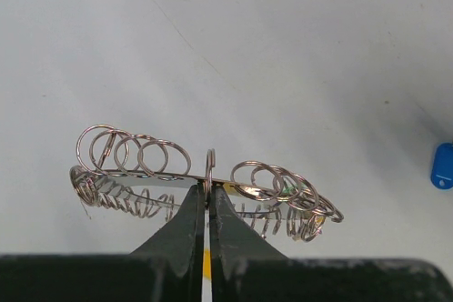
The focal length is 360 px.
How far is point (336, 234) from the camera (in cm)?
34.3
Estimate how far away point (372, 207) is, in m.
0.348
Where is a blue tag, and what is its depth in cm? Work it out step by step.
Location: (447, 156)
Edges: (441, 189), (450, 143)
Size in pixels = sqrt((450 - 441)**2 + (189 - 143)**2) = 47 px
Actual size ~ 4.8 cm
Distance = focal length * actual size / size in pixels = 360 * 4.8 / 47 = 36.8 cm
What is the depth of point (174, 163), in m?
0.376
